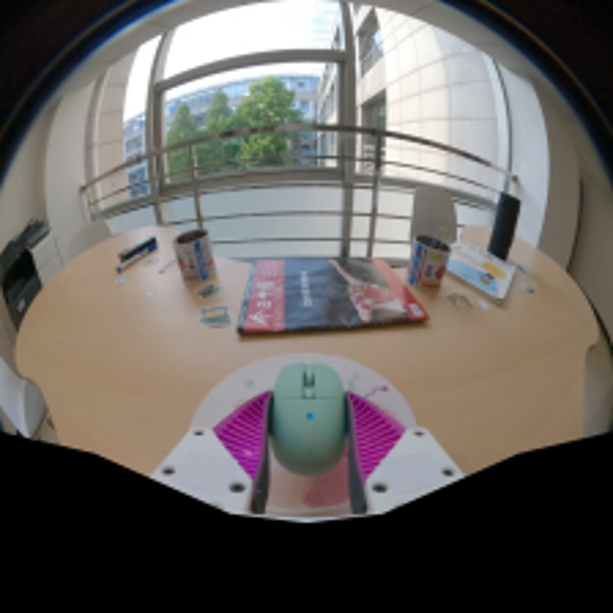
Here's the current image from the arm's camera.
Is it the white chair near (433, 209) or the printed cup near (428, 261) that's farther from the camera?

The white chair lies farther out.

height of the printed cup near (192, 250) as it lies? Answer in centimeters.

It's 8.4 cm tall.

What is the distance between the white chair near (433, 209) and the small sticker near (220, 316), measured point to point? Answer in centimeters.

It comes to 135.4 cm.

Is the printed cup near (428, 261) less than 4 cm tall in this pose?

No.

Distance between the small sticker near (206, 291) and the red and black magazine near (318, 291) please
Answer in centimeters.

Straight line: 20.2 cm.

